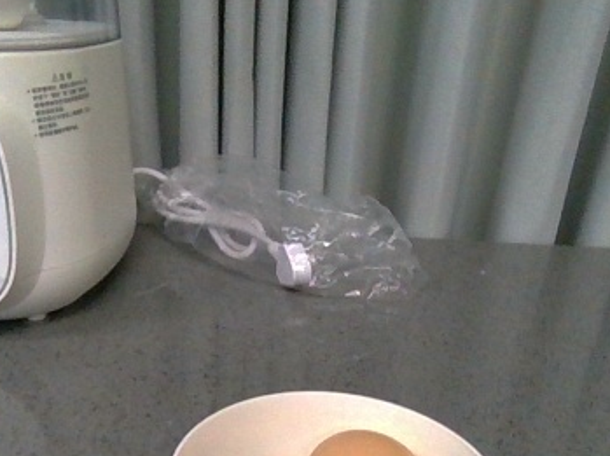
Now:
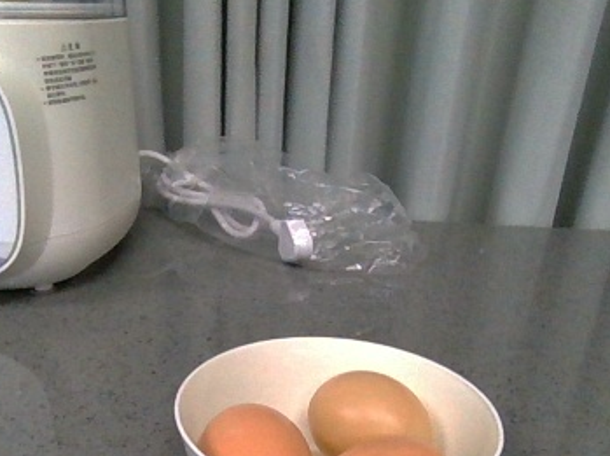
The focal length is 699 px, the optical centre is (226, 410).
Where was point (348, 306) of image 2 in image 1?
[347, 337]
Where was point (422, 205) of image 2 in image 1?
[422, 222]
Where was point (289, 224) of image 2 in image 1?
[287, 249]
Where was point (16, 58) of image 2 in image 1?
[6, 91]
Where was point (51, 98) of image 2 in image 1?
[42, 130]
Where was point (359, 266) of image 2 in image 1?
[358, 292]
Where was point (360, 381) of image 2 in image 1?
[360, 442]
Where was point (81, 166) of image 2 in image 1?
[74, 197]
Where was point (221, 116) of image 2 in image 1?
[218, 128]
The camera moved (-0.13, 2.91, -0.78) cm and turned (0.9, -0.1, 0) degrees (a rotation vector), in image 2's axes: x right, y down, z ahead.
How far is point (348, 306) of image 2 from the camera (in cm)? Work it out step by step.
In image 1: (347, 337)
Lens distortion: small
With the camera's turn undone = (347, 337) rotated by (-0.9, 0.1, 0) degrees = (348, 348)
Shift in y = 348 − 306 = 42 px
Pixels from centre = 348 − 410 = -62 px
Depth = (focal length × move down − pixels from centre × move ahead) ÷ shift = (699 × 2.91 − (-62) × (-0.78)) ÷ 42 = (2034.09 − 48.36) ÷ 42 = 1985.73 ÷ 42 = 47.3 cm
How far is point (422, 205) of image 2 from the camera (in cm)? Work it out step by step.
In image 1: (422, 222)
Lens distortion: small
With the camera's turn undone = (422, 222) rotated by (-0.9, 0.1, 0) degrees = (423, 234)
Shift in y = 234 − 205 = 29 px
Pixels from centre = 234 − 410 = -176 px
Depth = (focal length × move down − pixels from centre × move ahead) ÷ shift = (699 × 2.91 − (-176) × (-0.78)) ÷ 29 = (2034.09 − 137.28) ÷ 29 = 1896.81 ÷ 29 = 65.4 cm
